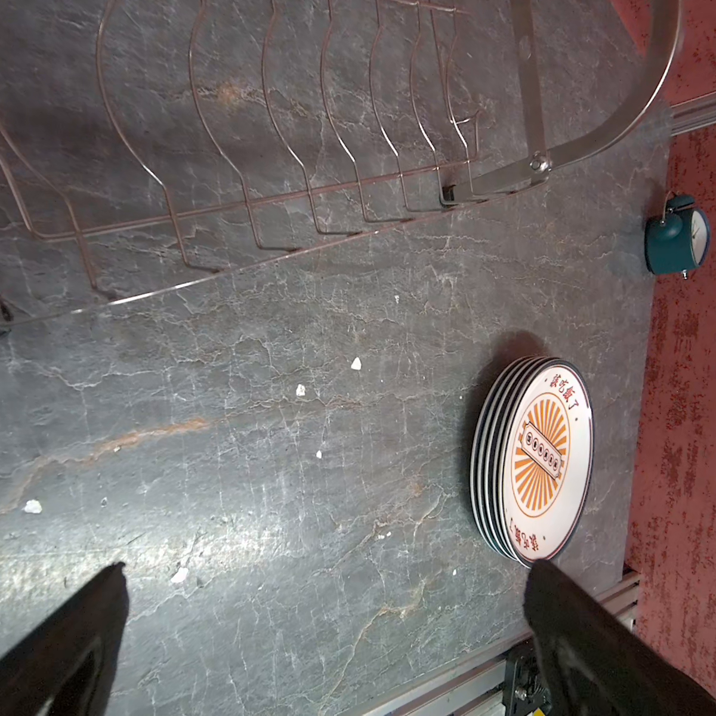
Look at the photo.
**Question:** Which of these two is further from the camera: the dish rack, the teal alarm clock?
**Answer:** The teal alarm clock

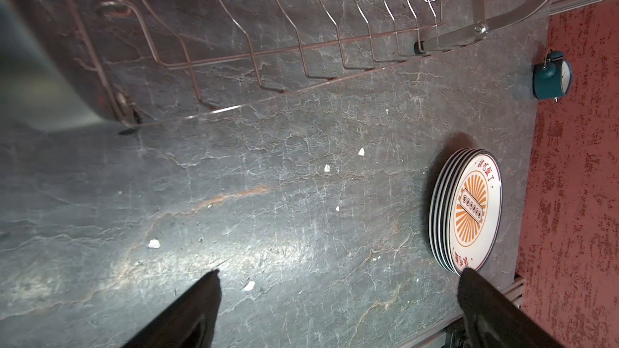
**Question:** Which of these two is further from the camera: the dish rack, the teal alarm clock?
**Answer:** The teal alarm clock

